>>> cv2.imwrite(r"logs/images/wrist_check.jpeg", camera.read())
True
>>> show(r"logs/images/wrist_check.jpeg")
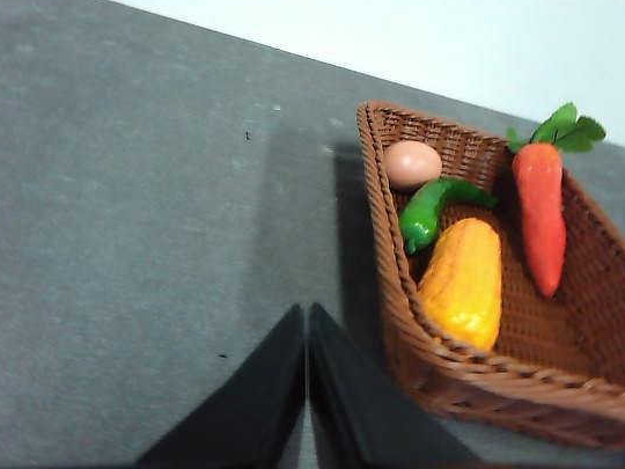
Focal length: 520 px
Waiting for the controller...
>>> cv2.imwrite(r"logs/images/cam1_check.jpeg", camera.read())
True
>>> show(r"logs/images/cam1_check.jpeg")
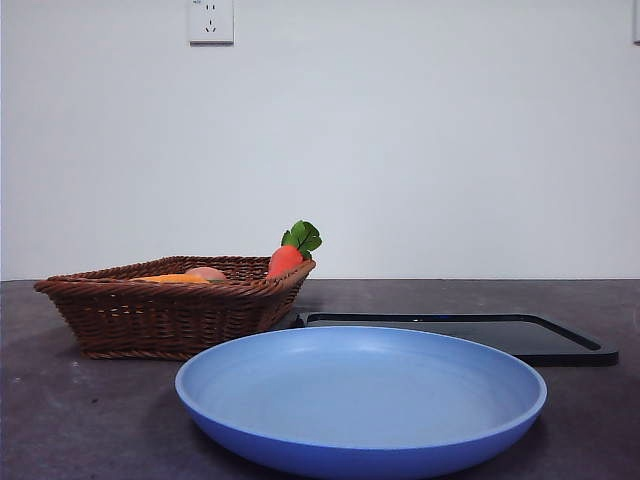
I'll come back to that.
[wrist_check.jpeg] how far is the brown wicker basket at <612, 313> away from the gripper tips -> 30.0 centimetres
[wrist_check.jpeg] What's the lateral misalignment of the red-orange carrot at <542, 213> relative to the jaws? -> 18.1 centimetres to the right
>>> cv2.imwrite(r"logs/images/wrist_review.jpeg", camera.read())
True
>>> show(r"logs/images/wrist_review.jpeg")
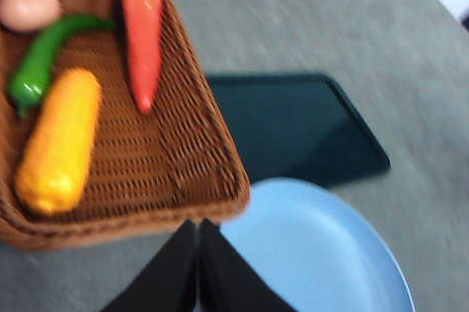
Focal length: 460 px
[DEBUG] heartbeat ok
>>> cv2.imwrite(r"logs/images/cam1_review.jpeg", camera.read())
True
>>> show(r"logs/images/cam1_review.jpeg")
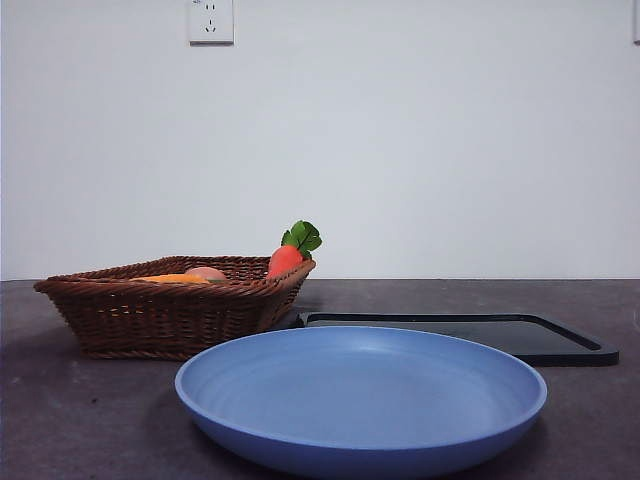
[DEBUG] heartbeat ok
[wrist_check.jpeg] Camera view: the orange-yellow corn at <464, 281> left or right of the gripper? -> Right
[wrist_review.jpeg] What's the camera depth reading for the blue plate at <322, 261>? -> 44.1 centimetres
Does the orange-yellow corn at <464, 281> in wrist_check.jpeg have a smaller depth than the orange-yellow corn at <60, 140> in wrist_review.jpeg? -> Yes
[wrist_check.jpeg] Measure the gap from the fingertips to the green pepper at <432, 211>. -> 26.6 centimetres
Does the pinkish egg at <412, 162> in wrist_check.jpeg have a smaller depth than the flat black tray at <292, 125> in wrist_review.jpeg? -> Yes
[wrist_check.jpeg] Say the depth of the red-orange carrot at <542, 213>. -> 41.0 centimetres
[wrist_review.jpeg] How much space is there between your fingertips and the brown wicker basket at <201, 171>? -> 27.3 centimetres
